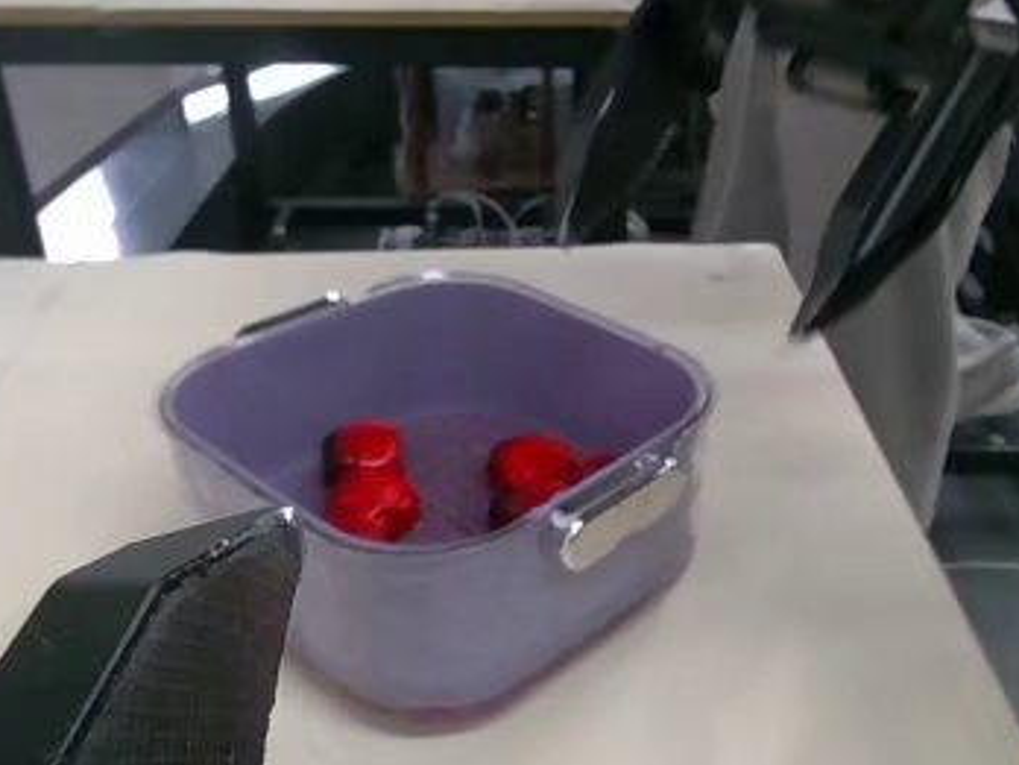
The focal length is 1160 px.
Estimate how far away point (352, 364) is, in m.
0.44
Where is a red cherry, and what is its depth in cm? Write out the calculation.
Location: (379, 505)
Edges: (329, 507), (423, 507)
Span in the image = 423 - 329 = 94 px
Physical span ~ 3.2 cm
Distance = focal length * physical span / span in the image = 1160 * 3.2 / 94 = 39.5 cm
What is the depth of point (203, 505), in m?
0.35
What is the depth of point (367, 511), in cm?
39.5
